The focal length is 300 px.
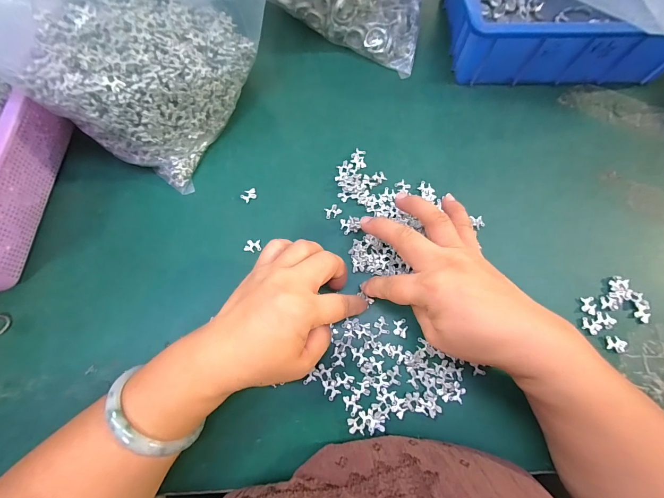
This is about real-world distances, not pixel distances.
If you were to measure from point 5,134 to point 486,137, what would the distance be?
43.3cm

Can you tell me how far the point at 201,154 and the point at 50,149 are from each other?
142mm

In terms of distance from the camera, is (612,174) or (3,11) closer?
(612,174)

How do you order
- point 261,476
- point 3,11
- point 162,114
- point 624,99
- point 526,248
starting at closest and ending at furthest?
point 261,476
point 162,114
point 526,248
point 624,99
point 3,11

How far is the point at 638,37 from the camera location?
0.282 metres

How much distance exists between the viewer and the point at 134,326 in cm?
27.2

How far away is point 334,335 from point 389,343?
0.048m

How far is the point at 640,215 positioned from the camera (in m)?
0.289

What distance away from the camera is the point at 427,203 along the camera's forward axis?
0.769 ft

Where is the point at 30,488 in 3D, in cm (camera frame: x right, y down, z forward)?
(-17.6, 14.0, 17.6)

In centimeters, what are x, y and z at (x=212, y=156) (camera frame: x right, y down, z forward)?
(-12.8, -9.9, 32.2)

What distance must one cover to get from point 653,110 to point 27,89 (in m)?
0.586

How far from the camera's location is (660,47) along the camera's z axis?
293 mm

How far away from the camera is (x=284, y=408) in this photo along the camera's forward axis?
24.9 cm

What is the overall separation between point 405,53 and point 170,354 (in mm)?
380

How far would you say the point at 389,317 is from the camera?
0.270 m

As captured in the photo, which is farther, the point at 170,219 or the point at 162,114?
the point at 170,219

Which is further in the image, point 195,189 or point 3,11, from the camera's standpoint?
point 3,11

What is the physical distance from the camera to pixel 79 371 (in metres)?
0.258

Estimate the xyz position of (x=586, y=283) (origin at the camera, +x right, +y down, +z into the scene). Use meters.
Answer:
(0.233, 0.032, 0.276)

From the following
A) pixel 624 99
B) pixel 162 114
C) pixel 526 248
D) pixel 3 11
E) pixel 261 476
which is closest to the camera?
pixel 261 476

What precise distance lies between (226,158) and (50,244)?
0.624 feet

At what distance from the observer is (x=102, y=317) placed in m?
0.274
